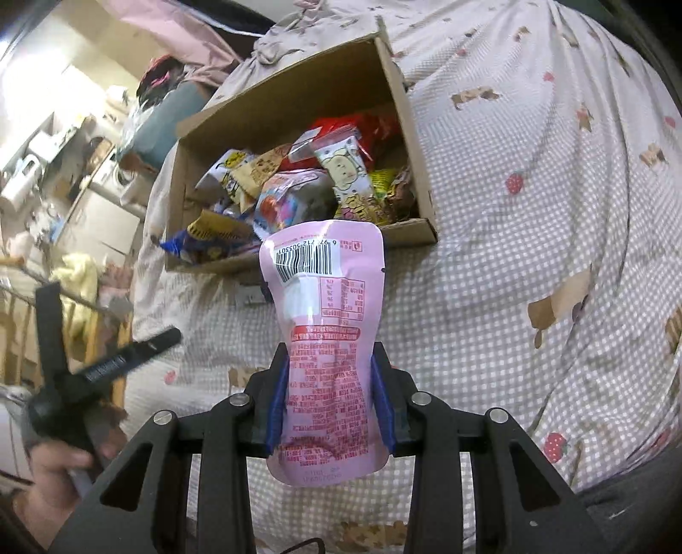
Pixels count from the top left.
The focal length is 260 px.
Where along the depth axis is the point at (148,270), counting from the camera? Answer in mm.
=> Around 452 millimetres.
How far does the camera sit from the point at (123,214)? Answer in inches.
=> 78.5 inches from the camera.
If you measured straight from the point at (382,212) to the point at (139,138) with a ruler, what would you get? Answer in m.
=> My estimate is 0.632 metres.
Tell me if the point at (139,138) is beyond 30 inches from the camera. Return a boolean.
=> False
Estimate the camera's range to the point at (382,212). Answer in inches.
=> The point at (382,212) sits about 8.1 inches away.
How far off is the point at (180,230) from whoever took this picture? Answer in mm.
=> Estimated at 304 millimetres.
